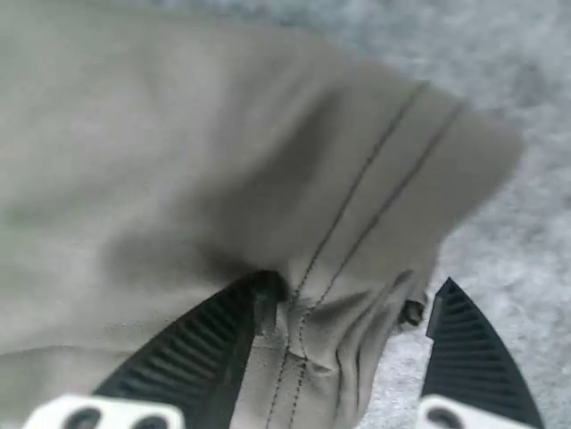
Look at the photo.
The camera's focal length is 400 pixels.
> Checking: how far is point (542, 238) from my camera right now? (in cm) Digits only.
11.5
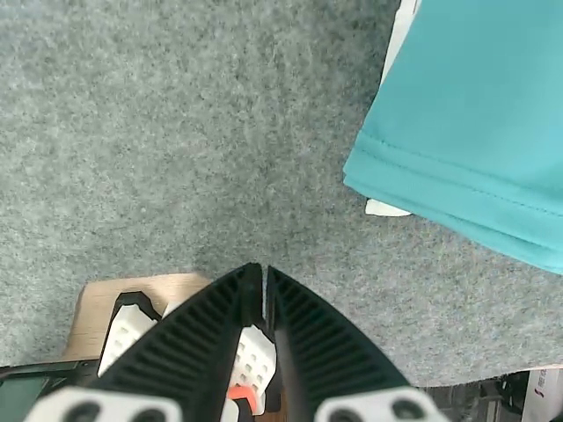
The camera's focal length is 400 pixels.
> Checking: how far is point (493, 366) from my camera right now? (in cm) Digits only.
25.6
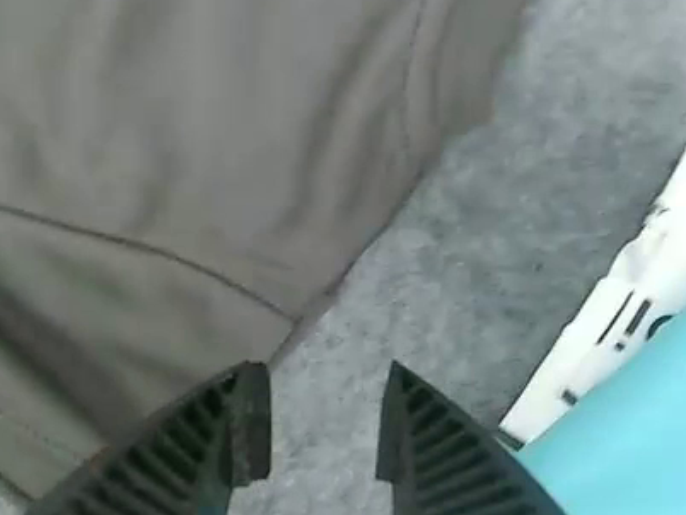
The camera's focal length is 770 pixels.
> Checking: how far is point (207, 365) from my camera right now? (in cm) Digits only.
22.4
